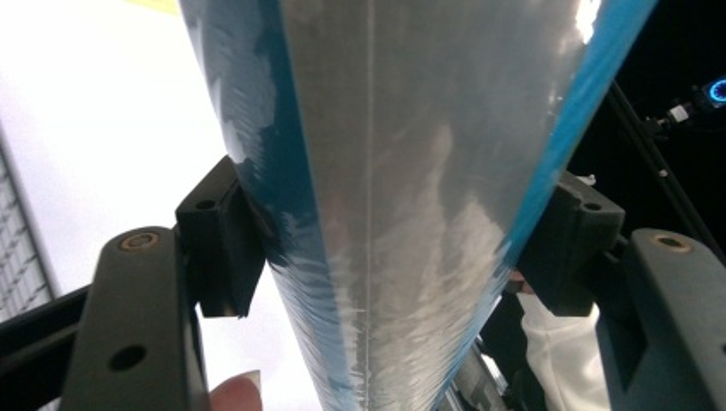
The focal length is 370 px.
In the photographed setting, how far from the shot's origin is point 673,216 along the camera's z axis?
3.510ft

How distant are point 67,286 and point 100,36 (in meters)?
0.218

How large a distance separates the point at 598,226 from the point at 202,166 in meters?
0.320

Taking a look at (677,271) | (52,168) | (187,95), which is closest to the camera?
(677,271)

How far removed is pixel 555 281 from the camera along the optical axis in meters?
0.086

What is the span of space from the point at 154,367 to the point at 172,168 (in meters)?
0.290

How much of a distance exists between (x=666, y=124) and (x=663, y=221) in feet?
0.931

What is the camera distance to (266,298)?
0.317 metres

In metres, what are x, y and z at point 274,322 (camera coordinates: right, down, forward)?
(-0.072, 0.099, 0.310)

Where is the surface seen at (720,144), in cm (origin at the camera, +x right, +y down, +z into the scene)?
(100.0, -16.7, 102.7)

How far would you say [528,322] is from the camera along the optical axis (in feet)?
1.558

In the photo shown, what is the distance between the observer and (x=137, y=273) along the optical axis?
65 mm

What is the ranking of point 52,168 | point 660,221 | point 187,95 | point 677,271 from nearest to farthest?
point 677,271 → point 52,168 → point 187,95 → point 660,221

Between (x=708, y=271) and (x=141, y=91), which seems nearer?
(x=708, y=271)

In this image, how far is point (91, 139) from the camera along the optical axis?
0.870ft

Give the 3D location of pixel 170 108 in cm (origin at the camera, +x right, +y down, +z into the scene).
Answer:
(-17.3, -8.7, 33.4)

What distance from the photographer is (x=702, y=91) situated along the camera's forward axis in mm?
997

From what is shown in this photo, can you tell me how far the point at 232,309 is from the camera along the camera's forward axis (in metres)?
0.084

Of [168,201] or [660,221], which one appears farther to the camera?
[660,221]

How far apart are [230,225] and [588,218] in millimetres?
76

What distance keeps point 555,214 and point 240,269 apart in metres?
0.073

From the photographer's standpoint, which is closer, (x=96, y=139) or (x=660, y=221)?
(x=96, y=139)

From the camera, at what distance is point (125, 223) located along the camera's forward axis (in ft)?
0.845
